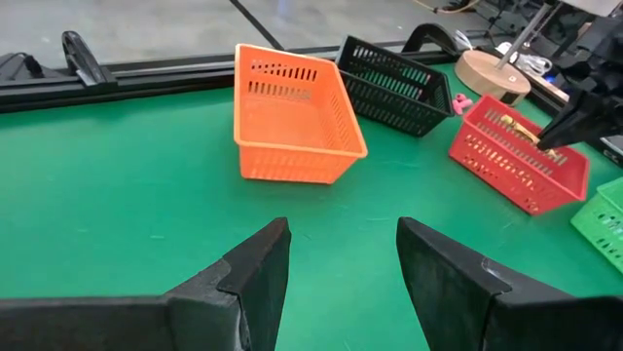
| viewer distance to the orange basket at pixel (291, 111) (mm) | 376 |
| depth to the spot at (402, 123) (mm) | 409 |
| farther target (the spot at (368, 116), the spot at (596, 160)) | spot at (596, 160) |
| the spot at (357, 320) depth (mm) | 244 |
